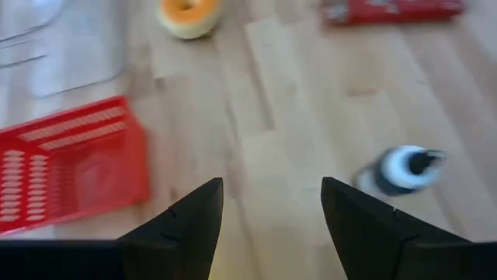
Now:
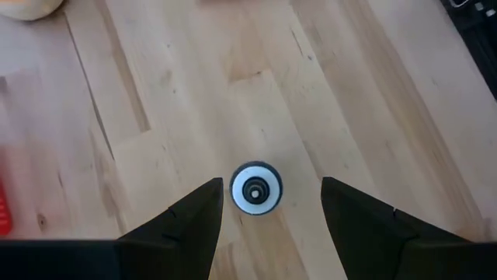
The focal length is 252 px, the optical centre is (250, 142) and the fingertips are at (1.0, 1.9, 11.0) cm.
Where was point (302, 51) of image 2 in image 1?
[413, 77]
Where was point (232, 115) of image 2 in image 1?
[348, 124]
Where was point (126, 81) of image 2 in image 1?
[258, 88]
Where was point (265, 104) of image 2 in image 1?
[379, 118]
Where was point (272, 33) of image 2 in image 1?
[386, 61]
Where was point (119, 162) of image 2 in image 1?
[245, 152]
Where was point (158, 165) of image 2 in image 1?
[279, 159]
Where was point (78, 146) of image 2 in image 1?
[211, 136]
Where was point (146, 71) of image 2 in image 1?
[275, 82]
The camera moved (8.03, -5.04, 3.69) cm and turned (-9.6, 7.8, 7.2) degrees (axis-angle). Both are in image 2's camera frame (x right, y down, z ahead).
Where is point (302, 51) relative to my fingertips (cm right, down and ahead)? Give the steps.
Match in image 1: (413, 77)
Lens distortion: small
Without the rotation = (413, 77) rotated by (9.6, -7.8, -7.2) degrees = (365, 18)
Disparity in x = 365 - 302 = 63 px
Pixels from centre = 365 - 250 = 115 px
Depth = (focal length * move right - pixels from centre * move ahead) / disparity = (252 * 8.03 - 115 * 3.69) / 63 = (2023.56 - 424.35) / 63 = 1599.21 / 63 = 25.4 cm
Right of the camera = (x - centre x) * depth / focal length = (302 - 250) * 25.4 / 252 = 5.2 cm
Down from the camera = (y - centre y) * depth / focal length = (51 - 142) * 25.4 / 252 = -9.2 cm
From the fingertips = (right, down, depth) - fingertips = (5.2, -9.2, 25.4) - (1.0, 1.9, 11.0) = (4.2, -11.1, 14.4) cm
If I closed now, would that point be between the fingertips? no
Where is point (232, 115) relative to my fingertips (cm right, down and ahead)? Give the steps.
Match in image 1: (348, 124)
Lens distortion: small
Without the rotation = (348, 124) rotated by (9.6, -7.8, -7.2) degrees = (307, 72)
Disparity in x = 307 - 232 = 75 px
Pixels from centre = 307 - 250 = 57 px
Depth = (focal length * move right - pixels from centre * move ahead) / disparity = (252 * 8.03 - 57 * 3.69) / 75 = (2023.56 - 210.33) / 75 = 1813.23 / 75 = 24.2 cm
Right of the camera = (x - centre x) * depth / focal length = (232 - 250) * 24.2 / 252 = -1.7 cm
Down from the camera = (y - centre y) * depth / focal length = (115 - 142) * 24.2 / 252 = -2.6 cm
From the fingertips = (right, down, depth) - fingertips = (-1.7, -2.6, 24.2) - (1.0, 1.9, 11.0) = (-2.7, -4.5, 13.2) cm
If I closed now, would that point be between the fingertips? no
